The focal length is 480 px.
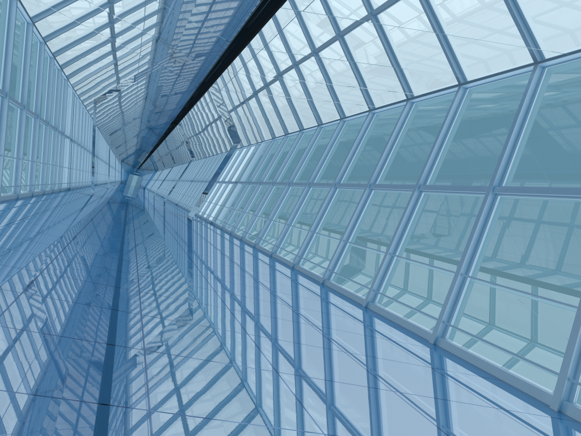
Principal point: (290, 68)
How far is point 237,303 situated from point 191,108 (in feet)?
31.2

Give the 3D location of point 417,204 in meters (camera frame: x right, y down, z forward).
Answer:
(2.35, 2.52, 8.92)

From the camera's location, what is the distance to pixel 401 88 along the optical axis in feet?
34.5

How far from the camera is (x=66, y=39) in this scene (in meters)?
13.2

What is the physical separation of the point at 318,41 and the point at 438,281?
37.5 m

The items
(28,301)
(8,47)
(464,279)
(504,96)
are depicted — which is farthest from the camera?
(504,96)

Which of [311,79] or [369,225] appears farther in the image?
[369,225]

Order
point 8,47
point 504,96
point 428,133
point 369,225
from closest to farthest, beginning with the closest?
point 8,47 → point 369,225 → point 428,133 → point 504,96

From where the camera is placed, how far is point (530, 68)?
820 centimetres

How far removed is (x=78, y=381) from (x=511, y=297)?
48492 mm

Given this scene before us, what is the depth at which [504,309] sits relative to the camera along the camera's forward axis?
137ft

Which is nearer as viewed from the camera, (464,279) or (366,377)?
(366,377)

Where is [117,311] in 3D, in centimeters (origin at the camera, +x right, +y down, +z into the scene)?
(-151, 213, 421)

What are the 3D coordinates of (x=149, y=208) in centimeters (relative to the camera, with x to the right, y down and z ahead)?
(-707, 700, 2407)

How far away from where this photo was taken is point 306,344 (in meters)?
4.67

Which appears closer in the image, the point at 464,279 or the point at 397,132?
the point at 464,279

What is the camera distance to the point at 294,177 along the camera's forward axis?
16.6 meters

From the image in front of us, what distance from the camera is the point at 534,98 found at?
25.5 feet

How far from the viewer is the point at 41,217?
31.3ft

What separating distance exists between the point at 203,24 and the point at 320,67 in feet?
8.14

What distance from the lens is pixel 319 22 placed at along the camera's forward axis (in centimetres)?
654

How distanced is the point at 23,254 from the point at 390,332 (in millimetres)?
4739

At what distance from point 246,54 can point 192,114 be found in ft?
27.1
